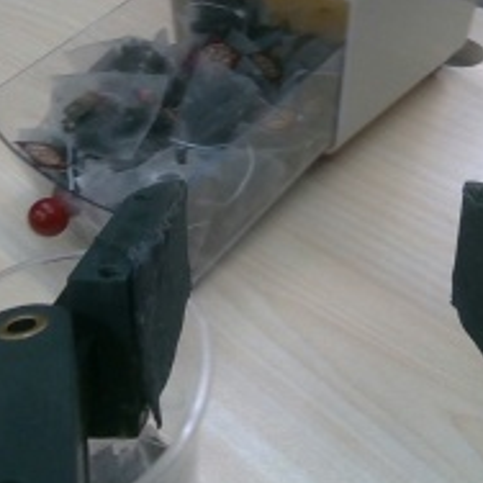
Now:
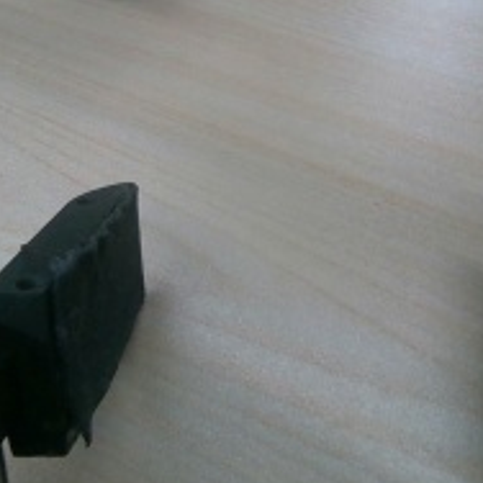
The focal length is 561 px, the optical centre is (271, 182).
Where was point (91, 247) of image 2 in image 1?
on the gripper
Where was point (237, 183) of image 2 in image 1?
out of view
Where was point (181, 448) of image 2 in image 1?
out of view
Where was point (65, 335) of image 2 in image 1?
on the gripper
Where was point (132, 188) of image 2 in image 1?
on the gripper
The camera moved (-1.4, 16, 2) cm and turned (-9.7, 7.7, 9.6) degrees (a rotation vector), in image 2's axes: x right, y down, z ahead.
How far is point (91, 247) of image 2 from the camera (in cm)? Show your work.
In image 1: it moves with the camera, so can't triangulate
Depth by eye ≈ 7.1 cm
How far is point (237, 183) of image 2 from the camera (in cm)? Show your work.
In image 1: out of view, so can't triangulate
Depth by eye ≈ 12.3 cm
